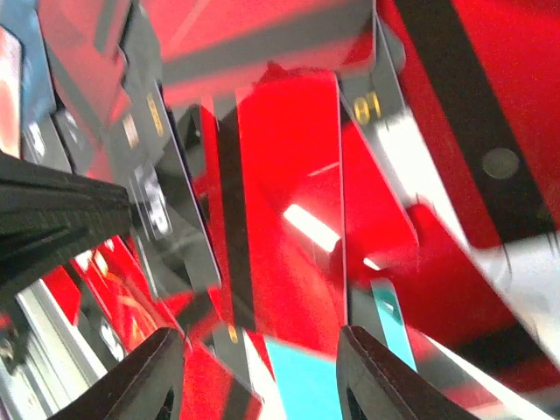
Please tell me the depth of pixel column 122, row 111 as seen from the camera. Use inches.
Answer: About 6.6 inches.
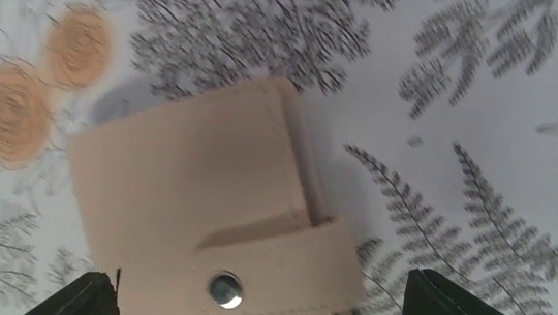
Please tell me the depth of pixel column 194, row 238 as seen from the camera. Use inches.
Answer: About 4.9 inches.
